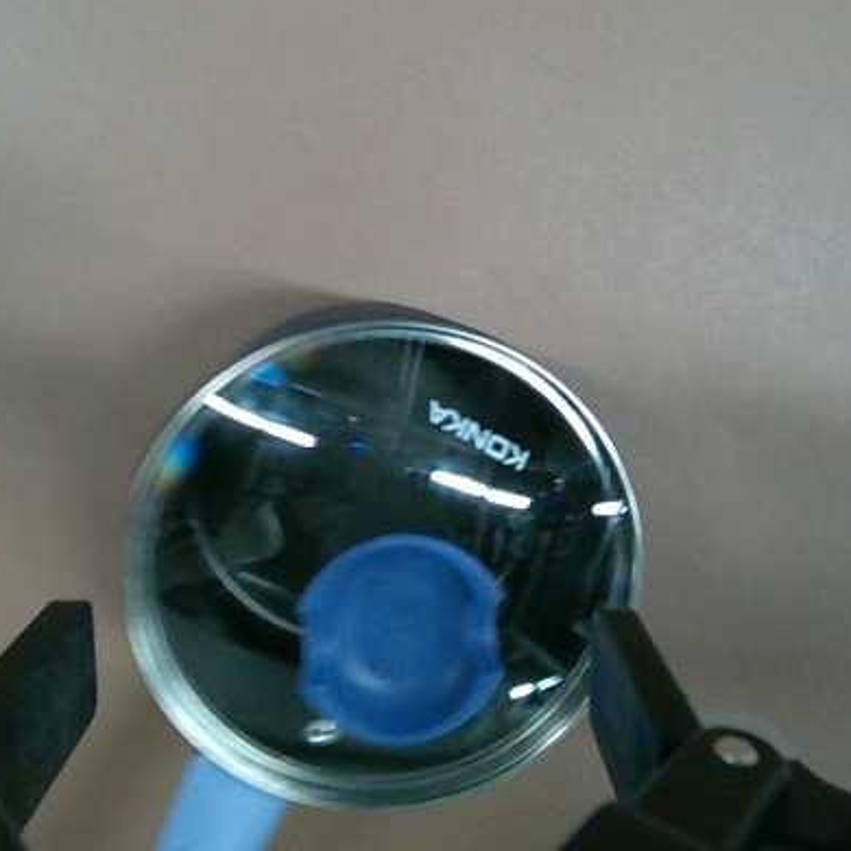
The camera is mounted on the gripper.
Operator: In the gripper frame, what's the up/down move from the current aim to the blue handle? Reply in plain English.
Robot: Approximately 11.4 centimetres down.
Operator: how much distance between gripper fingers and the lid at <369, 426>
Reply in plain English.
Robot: 11.8 centimetres, roughly.
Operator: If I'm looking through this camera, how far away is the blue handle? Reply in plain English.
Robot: Looks like 29.2 centimetres.
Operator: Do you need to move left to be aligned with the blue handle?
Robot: yes
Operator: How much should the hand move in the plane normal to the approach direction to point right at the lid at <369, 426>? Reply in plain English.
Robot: It's 0.1 centimetres right and 2.3 centimetres up in the gripper's frame.
